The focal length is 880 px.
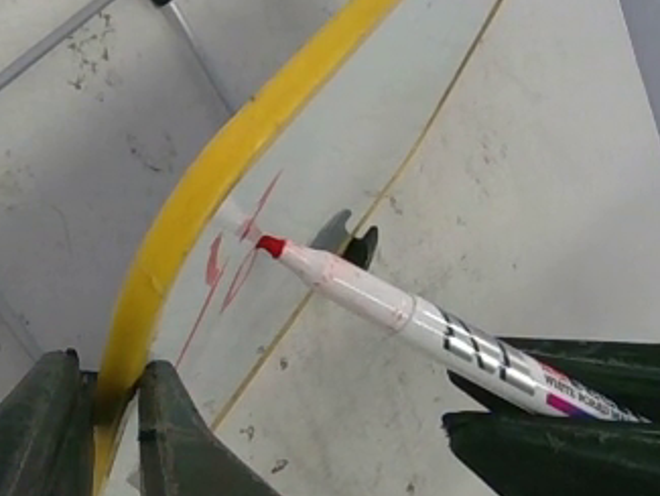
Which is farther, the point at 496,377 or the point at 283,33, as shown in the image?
the point at 283,33

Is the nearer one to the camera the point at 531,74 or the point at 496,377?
the point at 496,377

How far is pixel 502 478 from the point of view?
199 millimetres

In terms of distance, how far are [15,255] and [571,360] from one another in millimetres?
187

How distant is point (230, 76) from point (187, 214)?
0.962ft

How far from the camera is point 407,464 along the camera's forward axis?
45.6 cm

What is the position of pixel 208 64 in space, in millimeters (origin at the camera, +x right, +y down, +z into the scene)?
(-54, -80, 383)

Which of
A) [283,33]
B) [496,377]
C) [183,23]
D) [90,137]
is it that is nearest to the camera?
[496,377]

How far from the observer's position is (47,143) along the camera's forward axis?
0.314 meters

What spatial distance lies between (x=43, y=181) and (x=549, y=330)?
1.228 ft

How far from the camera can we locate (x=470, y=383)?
197 mm

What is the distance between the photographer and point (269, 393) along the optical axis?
0.385m

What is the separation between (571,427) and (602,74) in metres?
0.558

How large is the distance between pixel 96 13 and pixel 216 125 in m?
0.073

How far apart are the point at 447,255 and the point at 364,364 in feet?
0.329

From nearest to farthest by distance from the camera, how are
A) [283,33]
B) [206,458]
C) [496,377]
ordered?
[206,458], [496,377], [283,33]

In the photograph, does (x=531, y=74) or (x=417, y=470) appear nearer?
(x=417, y=470)

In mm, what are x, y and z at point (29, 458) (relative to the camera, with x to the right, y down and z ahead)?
(-32, 23, 91)

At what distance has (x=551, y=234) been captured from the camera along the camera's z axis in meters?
0.607

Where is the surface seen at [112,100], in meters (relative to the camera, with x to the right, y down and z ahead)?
(-0.086, -0.059, 0.340)

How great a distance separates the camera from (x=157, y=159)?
35.5cm

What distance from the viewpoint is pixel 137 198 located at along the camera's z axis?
344mm

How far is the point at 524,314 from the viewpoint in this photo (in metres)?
0.568
